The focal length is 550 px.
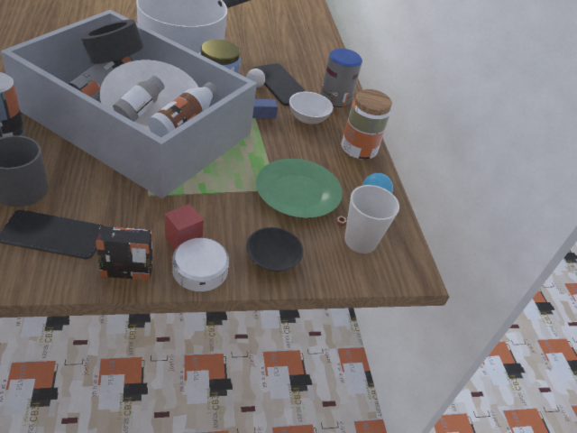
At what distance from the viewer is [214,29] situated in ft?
3.968

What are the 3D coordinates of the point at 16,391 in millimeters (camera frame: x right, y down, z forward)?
(-697, 449, 1411)

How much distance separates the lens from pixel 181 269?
81.2 centimetres

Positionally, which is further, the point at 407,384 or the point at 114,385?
the point at 114,385

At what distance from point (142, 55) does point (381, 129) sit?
0.523 metres

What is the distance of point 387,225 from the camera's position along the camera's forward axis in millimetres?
888

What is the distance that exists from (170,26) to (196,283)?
62.3cm

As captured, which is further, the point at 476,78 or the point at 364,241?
the point at 476,78

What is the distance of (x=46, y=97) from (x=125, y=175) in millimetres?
200

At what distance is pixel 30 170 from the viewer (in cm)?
86.1

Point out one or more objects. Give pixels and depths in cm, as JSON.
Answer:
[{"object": "bowl", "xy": [274, 249], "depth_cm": 91.0}, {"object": "phone", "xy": [279, 82], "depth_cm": 127.1}, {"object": "plate", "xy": [298, 188], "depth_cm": 102.4}, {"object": "cup", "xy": [365, 226], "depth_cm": 88.5}]

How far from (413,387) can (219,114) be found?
809 millimetres

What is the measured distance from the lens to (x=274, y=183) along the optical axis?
102.1cm

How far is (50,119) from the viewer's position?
1018mm

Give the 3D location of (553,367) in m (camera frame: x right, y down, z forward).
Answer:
(0.828, 0.472, 1.723)

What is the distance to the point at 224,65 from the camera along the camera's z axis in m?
1.115

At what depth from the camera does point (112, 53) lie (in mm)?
1021
